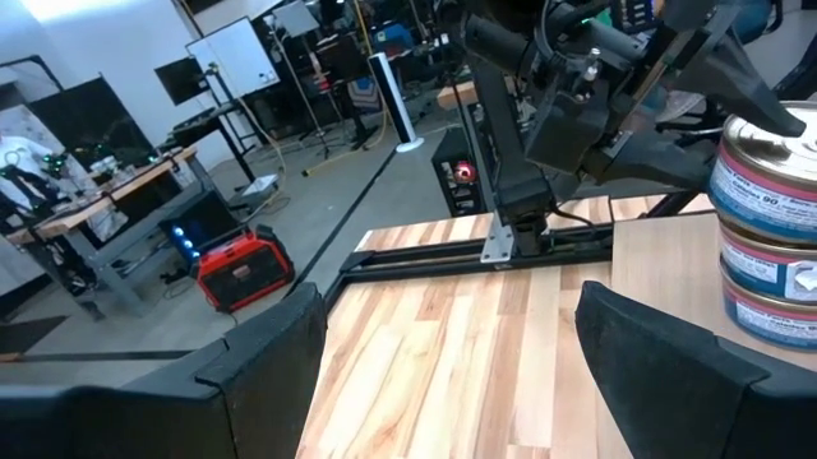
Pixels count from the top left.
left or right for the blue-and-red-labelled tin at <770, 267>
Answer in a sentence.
To center on the blue-and-red-labelled tin at <770, 267>, the arm must translate right.
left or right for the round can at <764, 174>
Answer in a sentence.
To center on the round can at <764, 174>, the arm must translate right.
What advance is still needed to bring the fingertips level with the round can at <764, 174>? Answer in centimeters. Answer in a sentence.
In the pointing direction, the distance still to close between the jaws and the round can at <764, 174> is 12.7 cm.
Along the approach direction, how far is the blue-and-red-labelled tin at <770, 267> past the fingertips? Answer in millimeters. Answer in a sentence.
Only counting the approach direction, the blue-and-red-labelled tin at <770, 267> is forward of the fingertip plane by 128 mm.
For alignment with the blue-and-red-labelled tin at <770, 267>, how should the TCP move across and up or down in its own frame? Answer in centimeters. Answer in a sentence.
Aligning the claw with the blue-and-red-labelled tin at <770, 267> in the gripper frame takes 20.4 cm to the right and 4.7 cm down.
